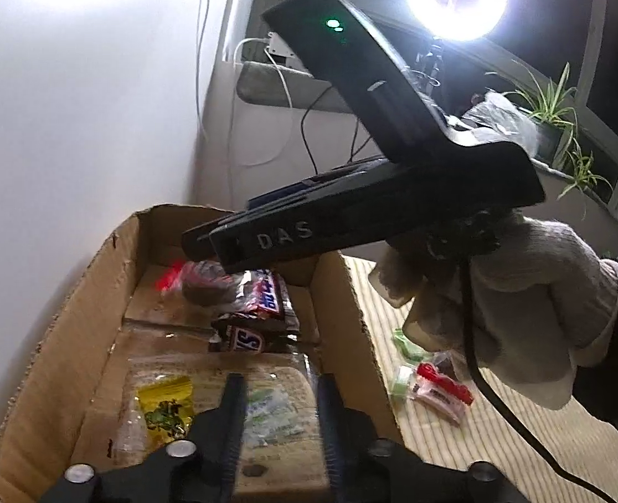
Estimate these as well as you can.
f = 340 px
<question>Check whether the camera can see a yellow packet. Write 1 for yes and 0 for no.</question>
<answer>1</answer>
<question>Find a striped cloth and give the pixel.</question>
<answer>[511, 456]</answer>
<question>Find a pale green-white packet and give the pixel.</question>
<answer>[277, 410]</answer>
<question>Find a cardboard box and give the pixel.</question>
<answer>[67, 349]</answer>
